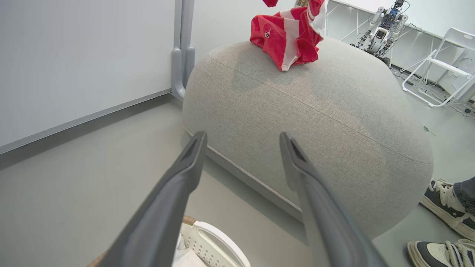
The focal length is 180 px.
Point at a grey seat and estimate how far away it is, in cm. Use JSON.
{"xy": [315, 122], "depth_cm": 33.1}
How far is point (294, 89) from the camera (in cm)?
35.5
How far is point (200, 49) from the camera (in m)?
0.753
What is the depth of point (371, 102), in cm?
35.8
